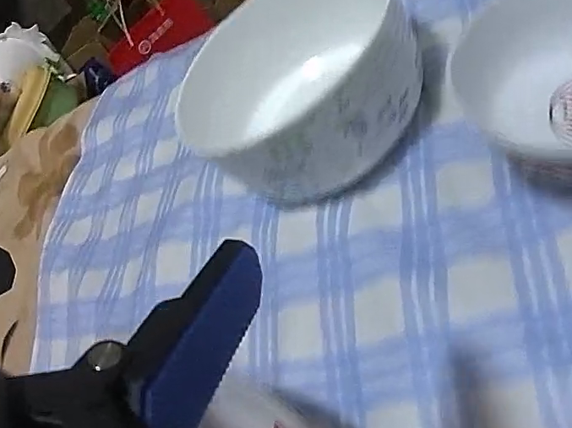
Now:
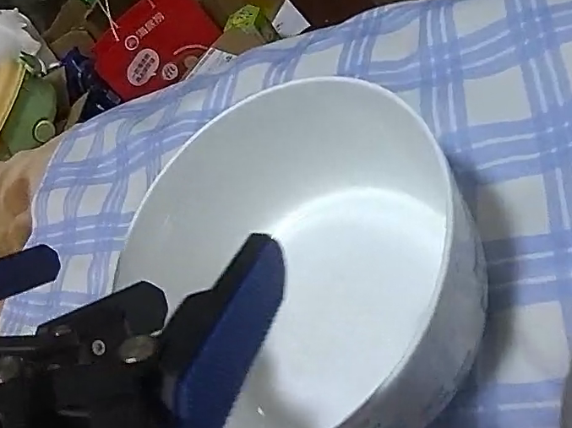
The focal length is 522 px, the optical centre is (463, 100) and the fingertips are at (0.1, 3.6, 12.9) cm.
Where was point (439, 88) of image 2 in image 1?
out of view
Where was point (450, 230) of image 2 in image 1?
[391, 13]
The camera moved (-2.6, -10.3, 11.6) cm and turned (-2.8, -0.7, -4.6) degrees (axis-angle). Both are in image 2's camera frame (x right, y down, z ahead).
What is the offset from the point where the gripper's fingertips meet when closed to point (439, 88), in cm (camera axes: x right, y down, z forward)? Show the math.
Same point in image 1: out of view, so can't triangulate
Depth by eye ~ 25.5 cm
Right of the camera = (x - centre x) * depth / focal length = (439 - 463) * 25.5 / 522 = -1.2 cm
Down from the camera = (y - centre y) * depth / focal length = (88 - 100) * 25.5 / 522 = -0.6 cm
From the fingertips = (right, down, depth) - fingertips = (-1.2, -0.6, 25.5) - (0.1, 3.6, 12.9) = (-1.3, -4.2, 12.6) cm
Between the fingers? no
